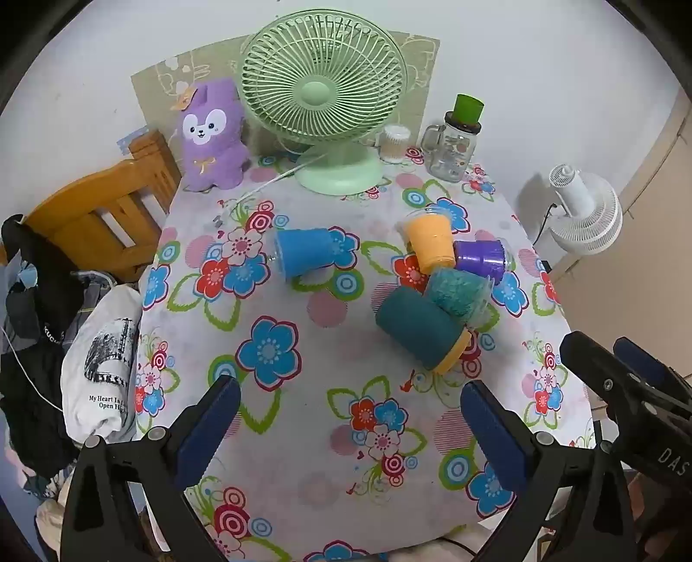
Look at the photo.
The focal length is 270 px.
Which is closest to the camera between the purple plush toy and the blue cup at column 301, row 250?
1: the blue cup
2: the purple plush toy
-> 1
Give your best guess for how wide the blue cup at column 301, row 250 is.
1: 1.4in
2: 2.9in
-> 2
I want to know how far the purple plush toy at column 215, row 154 is from the blue cup at column 301, row 250.
1: 10.9in
2: 20.6in
3: 38.8in
-> 1
Distance of the purple cup at column 484, row 258 from the lens?
1: 13.0in
2: 24.2in
-> 1
Taking depth into account, what's the distance between the purple cup at column 484, row 258 and the green lid at column 467, row 108?
1: 51.2in
2: 11.0in
3: 18.4in
4: 30.7in
-> 2
